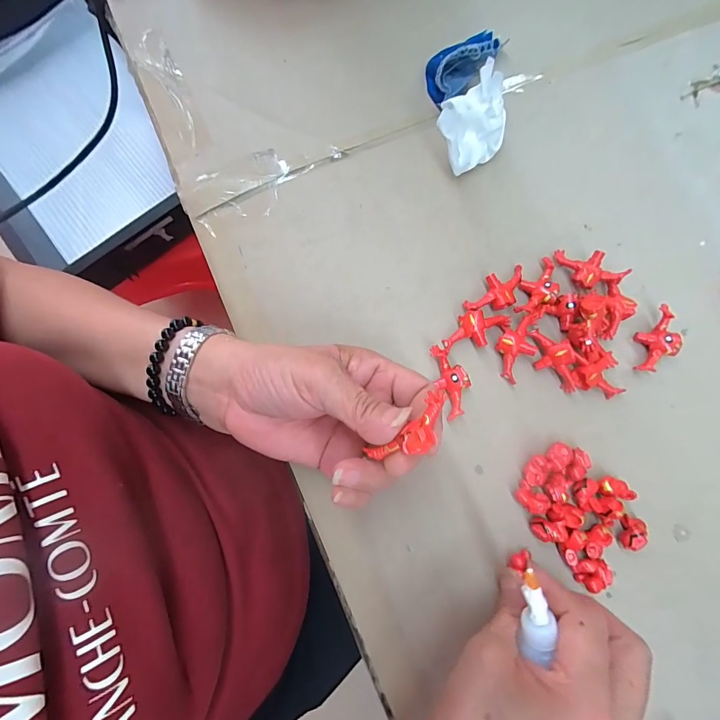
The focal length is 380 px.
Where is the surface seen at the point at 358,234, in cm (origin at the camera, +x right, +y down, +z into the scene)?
(-0.1, -9.4, 28.3)

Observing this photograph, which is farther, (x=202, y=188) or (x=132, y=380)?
(x=202, y=188)

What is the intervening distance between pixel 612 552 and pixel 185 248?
58.9cm

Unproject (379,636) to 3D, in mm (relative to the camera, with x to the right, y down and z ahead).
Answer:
(12, 178, 243)

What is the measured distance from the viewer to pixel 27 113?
601mm

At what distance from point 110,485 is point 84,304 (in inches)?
5.45

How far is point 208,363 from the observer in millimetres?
228

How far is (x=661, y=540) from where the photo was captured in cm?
24.6

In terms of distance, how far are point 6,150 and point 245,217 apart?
606mm

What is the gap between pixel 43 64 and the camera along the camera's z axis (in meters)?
0.585

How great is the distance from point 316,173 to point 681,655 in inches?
15.94

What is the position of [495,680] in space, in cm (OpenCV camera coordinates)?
(6.4, 15.2, 17.9)

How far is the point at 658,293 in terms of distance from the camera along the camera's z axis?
281mm

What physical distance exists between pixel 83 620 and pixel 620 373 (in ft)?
1.095

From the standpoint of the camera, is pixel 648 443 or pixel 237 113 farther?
pixel 237 113

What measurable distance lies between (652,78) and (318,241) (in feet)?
1.031

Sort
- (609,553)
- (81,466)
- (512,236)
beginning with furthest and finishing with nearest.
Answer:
(512,236)
(609,553)
(81,466)

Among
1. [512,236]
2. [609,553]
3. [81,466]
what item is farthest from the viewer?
[512,236]

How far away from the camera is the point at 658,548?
0.245 m

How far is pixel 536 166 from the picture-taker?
0.293 meters

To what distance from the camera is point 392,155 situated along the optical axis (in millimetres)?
298

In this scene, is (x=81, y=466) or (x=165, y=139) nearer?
(x=81, y=466)

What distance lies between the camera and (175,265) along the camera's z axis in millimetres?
565
